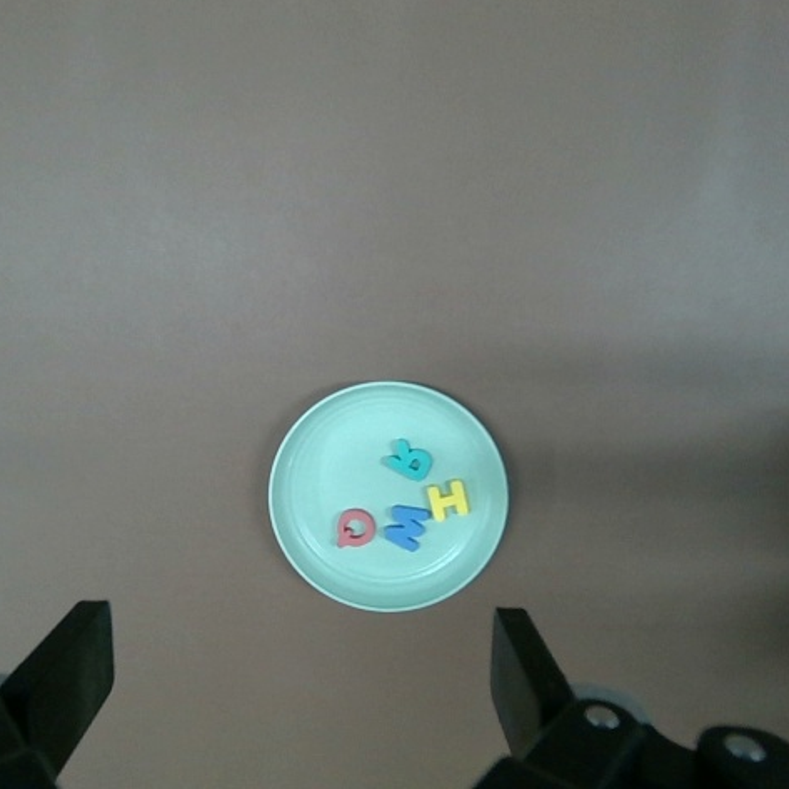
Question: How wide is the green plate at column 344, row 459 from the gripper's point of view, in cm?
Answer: about 20 cm

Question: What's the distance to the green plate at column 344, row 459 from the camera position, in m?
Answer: about 0.56 m

